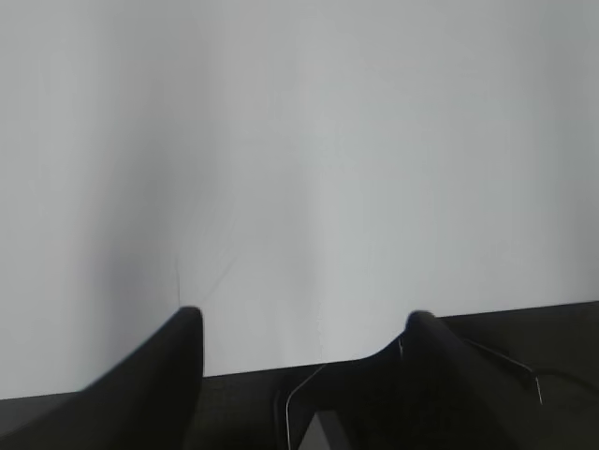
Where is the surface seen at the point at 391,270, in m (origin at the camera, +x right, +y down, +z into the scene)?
(0.073, 0.049, 0.367)

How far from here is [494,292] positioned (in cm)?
37.1

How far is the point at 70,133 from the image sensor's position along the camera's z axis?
14.33 inches

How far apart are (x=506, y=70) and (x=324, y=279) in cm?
23.8

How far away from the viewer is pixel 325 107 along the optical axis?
1.255 feet

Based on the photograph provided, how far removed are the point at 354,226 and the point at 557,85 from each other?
0.216 m

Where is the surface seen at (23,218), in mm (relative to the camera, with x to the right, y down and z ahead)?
(-209, 7, 352)

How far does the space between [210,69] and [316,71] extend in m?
0.088

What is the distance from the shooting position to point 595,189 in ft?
1.277

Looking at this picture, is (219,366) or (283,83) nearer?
(219,366)

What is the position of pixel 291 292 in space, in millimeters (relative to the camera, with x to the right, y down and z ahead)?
(-7, 65, 359)

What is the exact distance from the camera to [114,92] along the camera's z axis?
14.60 inches

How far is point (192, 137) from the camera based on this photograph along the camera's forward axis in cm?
37.1

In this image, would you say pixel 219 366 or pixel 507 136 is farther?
pixel 507 136

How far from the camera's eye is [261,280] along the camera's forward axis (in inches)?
14.13

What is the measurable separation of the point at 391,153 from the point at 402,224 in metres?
0.060

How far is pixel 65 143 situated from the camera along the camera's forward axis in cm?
36.2

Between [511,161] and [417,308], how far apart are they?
147 millimetres

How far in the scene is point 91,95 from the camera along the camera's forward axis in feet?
1.211

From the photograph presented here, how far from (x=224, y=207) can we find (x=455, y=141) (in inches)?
7.85
